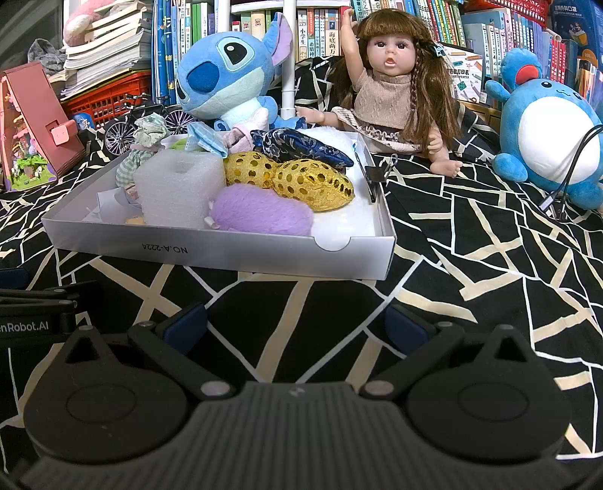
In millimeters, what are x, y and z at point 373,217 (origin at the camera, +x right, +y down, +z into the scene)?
(59, -18, 217)

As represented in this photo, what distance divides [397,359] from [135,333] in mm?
120

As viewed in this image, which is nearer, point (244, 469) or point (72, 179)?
point (244, 469)

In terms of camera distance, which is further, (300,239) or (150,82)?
(150,82)

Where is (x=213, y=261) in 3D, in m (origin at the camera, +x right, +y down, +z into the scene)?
(-0.056, 0.014, 0.177)

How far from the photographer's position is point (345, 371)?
0.410ft

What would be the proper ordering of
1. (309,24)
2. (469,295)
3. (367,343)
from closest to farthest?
(367,343)
(469,295)
(309,24)

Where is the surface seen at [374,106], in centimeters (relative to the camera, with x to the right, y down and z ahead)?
(10.5, -18.6, 34.8)

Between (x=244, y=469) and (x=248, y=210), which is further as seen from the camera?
(x=248, y=210)

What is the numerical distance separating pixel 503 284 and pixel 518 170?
10.06 inches

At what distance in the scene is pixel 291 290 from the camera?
168mm

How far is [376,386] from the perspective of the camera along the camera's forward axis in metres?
0.054

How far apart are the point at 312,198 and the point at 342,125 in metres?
0.255

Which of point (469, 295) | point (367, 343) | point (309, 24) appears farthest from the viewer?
point (309, 24)

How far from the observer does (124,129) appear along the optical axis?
0.387 m

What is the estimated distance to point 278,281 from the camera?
0.173 m

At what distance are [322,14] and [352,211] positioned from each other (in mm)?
386

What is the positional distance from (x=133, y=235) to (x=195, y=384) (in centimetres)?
15.2

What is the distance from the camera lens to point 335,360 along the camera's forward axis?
5.10 inches

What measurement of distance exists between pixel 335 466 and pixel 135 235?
18.6cm

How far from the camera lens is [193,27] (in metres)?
0.358

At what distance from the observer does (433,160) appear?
1.085 ft

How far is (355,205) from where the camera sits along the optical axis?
0.764 ft
